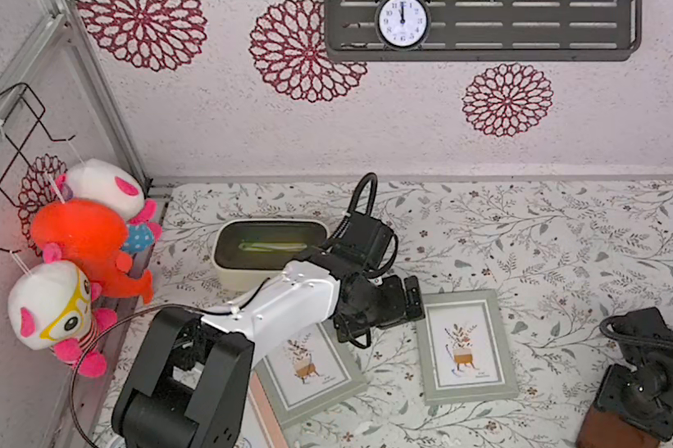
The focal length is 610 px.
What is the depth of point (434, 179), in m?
1.261
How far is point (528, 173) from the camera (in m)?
1.277
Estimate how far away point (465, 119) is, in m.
1.186
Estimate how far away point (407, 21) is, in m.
0.916
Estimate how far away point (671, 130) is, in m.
1.203
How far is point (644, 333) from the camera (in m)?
0.746
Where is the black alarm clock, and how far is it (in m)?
(402, 15), 0.912 m
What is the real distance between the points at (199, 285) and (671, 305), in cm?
82.6
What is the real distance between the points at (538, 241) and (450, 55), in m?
0.393
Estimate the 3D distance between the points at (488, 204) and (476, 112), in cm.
18.0
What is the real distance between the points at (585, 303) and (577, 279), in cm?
5.0
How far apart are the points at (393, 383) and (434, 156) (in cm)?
49.7
